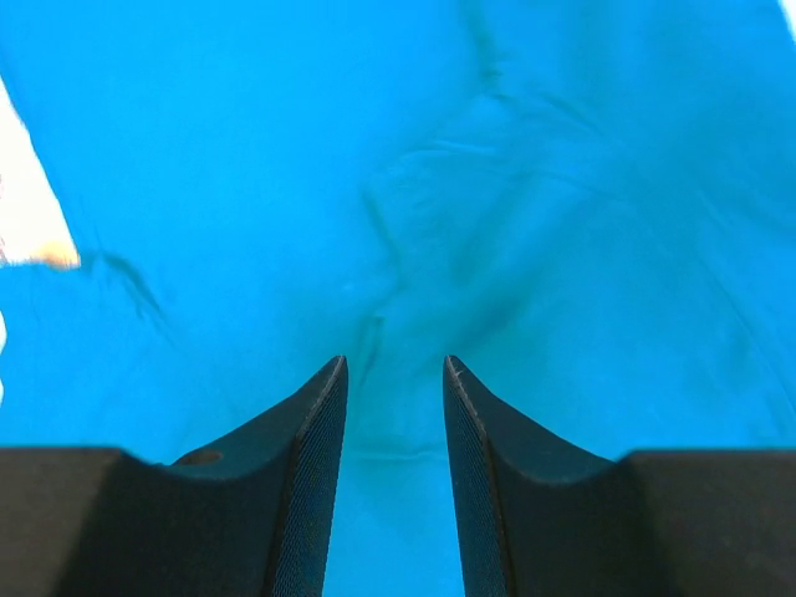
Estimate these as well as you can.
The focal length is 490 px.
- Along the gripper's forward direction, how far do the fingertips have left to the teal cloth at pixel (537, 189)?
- Only counting the approach direction, the teal cloth at pixel (537, 189) is forward of the fingertip plane by 8.5cm.
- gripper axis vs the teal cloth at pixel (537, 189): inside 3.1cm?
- no
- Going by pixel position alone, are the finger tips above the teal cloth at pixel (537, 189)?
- No.
